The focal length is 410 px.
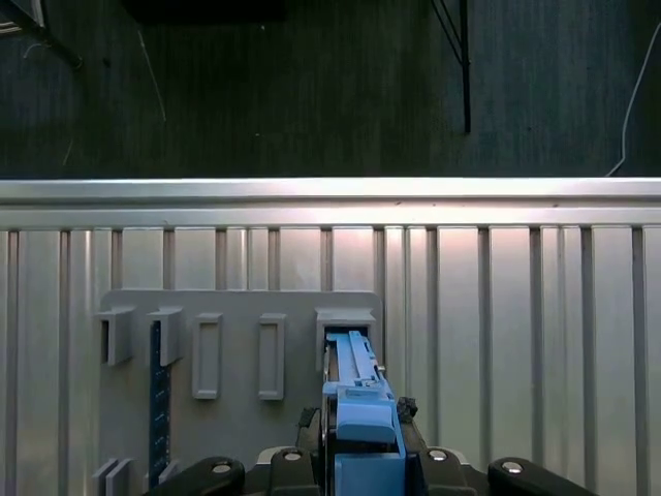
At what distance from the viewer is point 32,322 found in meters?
0.303

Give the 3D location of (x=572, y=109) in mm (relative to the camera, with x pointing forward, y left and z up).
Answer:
(1160, -695, 412)

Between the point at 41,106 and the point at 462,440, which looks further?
the point at 41,106

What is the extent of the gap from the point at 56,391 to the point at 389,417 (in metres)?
0.291

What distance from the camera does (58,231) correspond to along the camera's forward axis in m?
0.305

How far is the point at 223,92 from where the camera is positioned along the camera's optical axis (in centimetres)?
113.2

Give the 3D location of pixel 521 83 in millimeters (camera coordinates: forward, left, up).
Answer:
(1159, -545, 484)

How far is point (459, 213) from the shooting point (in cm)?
31.0

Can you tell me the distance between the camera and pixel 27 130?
1.133 m

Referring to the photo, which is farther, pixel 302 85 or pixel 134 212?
pixel 302 85

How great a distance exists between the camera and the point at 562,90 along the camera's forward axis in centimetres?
116.2

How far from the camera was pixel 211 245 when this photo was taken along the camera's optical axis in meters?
0.306

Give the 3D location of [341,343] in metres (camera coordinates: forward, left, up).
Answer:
(0.230, -0.006, -0.051)

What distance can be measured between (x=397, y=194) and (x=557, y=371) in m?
0.180

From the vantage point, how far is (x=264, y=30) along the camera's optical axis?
113.9 centimetres

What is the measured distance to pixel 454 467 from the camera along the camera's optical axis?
0.103 m

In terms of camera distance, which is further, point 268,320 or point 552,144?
point 552,144

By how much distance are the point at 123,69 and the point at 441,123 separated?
904 mm

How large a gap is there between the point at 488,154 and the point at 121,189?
3.472 ft

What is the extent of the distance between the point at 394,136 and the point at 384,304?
91.4 cm

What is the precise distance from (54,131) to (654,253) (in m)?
1.356
